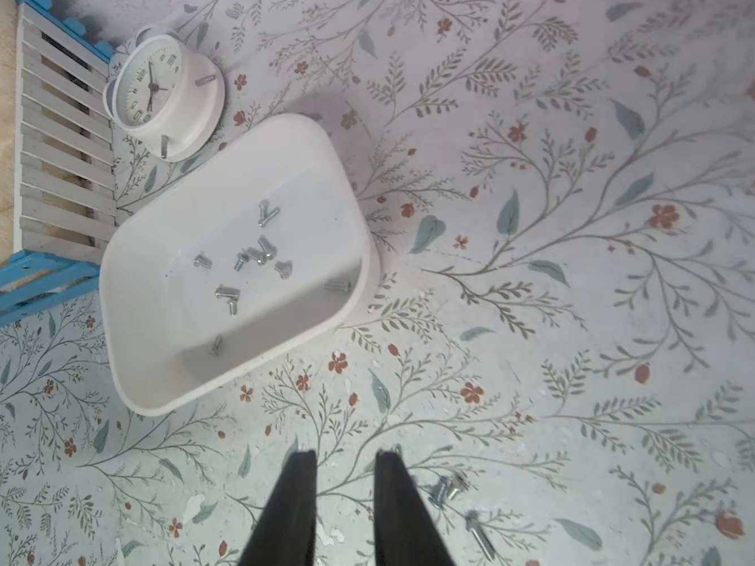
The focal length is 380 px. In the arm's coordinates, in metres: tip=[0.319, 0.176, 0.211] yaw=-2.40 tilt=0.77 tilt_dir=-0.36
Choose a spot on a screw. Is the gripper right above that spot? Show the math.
Screw: pixel (473, 516)
Going straight down, the gripper lands at: (455, 393)
Offset right in the picture ≈ 0.008 m
Offset up in the picture ≈ -0.075 m
Picture right, in the arm's axes = (cos(yaw), sin(yaw)) = (cos(-2.40), sin(-2.40)) = (-0.737, -0.675)
Picture up, in the arm's axes = (-sin(yaw), cos(yaw)) = (0.675, -0.737)
Move = offset right × picture right + offset up × picture up = 0.008 × (-0.737, -0.675) + (-0.075) × (0.675, -0.737) = (-0.057, 0.050) m
Goal = tip + move = (0.319, 0.176) + (-0.057, 0.050) = (0.262, 0.226) m
Length of the move = √((-0.057)² + 0.050²) = 0.076 m
Lined up (within 0.02 m)? 0.076 ≥ 0.02, so no
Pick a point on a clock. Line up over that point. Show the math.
Clock: pixel (165, 90)
Going straight down, the gripper lands at: (455, 393)
Offset right in the picture ≈ -0.263 m
Offset up in the picture ≈ 0.264 m
Picture right, in the arm's axes = (cos(yaw), sin(yaw)) = (cos(-2.40), sin(-2.40)) = (-0.737, -0.675)
Picture up, in the arm's axes = (-sin(yaw), cos(yaw)) = (0.675, -0.737)
Move = offset right × picture right + offset up × picture up = -0.263 × (-0.737, -0.675) + 0.264 × (0.675, -0.737) = (0.372, -0.017) m
Goal = tip + move = (0.319, 0.176) + (0.372, -0.017) = (0.691, 0.159) m
Length of the move = √(0.372² + (-0.017)²) = 0.372 m
Lined up to begin with (within 0.02 m)? 0.372 ≥ 0.02, so no
